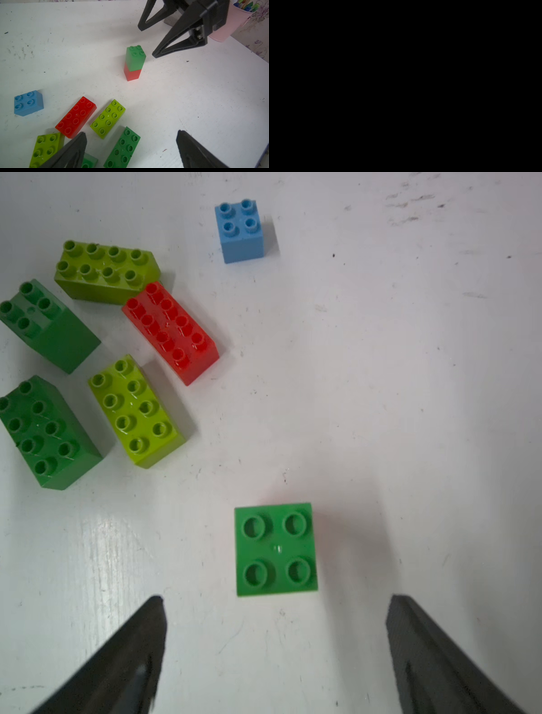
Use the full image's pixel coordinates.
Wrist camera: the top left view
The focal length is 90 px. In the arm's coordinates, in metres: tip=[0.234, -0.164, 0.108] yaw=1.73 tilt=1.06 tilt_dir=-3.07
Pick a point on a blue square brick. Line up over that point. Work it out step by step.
Blue square brick: at (28, 103)
Spot straight below the gripper: (126, 141)
Error right in the image ≈ -0.174 m
Error up in the image ≈ 0.053 m
Image right, in the arm's axes = (cos(yaw), sin(yaw)) = (cos(1.73), sin(1.73)) = (-0.159, 0.987)
Image up, in the arm's axes = (-sin(yaw), cos(yaw)) = (-0.987, -0.159)
Move = error right · image right + error up · image up = -0.174 · (-0.159, 0.987) + 0.053 · (-0.987, -0.159) = (-0.025, -0.180) m
Target = tip + move = (0.234, -0.164) + (-0.025, -0.180) = (0.209, -0.344) m
Length of the move = √((-0.025)² + (-0.180)²) = 0.182 m
Lined up already (within 0.02 m)? 0.182 ≥ 0.02, so no
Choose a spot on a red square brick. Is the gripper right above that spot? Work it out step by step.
Red square brick: at (132, 75)
Spot straight below the gripper: (126, 141)
Error right in the image ≈ 0.011 m
Error up in the image ≈ 0.131 m
Image right, in the arm's axes = (cos(yaw), sin(yaw)) = (cos(1.73), sin(1.73)) = (-0.159, 0.987)
Image up, in the arm's axes = (-sin(yaw), cos(yaw)) = (-0.987, -0.159)
Move = error right · image right + error up · image up = 0.011 · (-0.159, 0.987) + 0.131 · (-0.987, -0.159) = (-0.131, -0.010) m
Target = tip + move = (0.234, -0.164) + (-0.131, -0.010) = (0.103, -0.174) m
Length of the move = √((-0.131)² + (-0.010)²) = 0.131 m
Lined up (within 0.02 m)? 0.131 ≥ 0.02, so no
